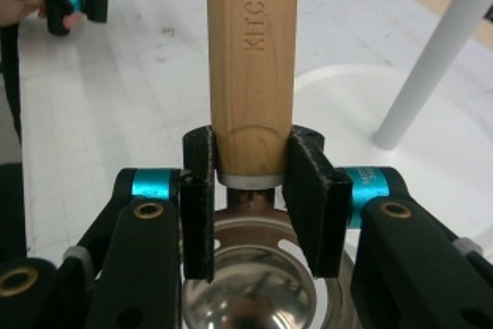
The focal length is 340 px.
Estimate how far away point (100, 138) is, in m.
0.305
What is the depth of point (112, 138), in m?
0.305
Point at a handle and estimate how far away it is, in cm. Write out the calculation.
Position in the image: (252, 48)
Endpoints: (210, 71), (293, 71)
Size in the image = 293 - 210 = 83 px
Physical size: about 2.2 cm
Depth = focal length * physical size / size in the image = 340 * 2.2 / 83 = 9.0 cm
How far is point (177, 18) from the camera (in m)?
0.435
